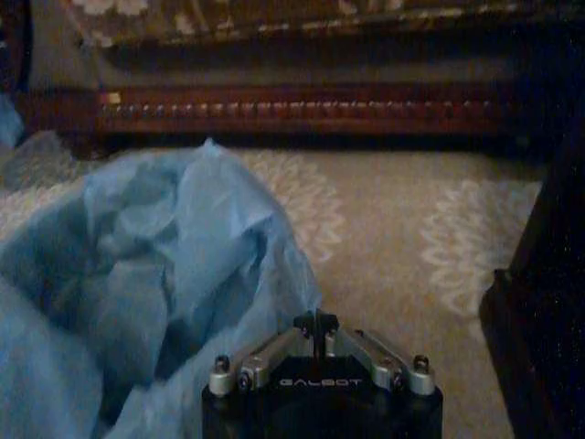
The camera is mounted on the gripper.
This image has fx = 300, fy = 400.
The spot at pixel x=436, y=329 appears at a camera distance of 45.3 cm.
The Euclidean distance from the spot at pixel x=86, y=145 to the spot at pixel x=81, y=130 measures 8.1 cm.
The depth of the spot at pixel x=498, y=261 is 52.7 cm.
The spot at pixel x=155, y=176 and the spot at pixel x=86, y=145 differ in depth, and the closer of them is the spot at pixel x=155, y=176.
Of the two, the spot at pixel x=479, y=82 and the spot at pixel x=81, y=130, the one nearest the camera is the spot at pixel x=479, y=82.
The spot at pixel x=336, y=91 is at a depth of 67.3 cm.
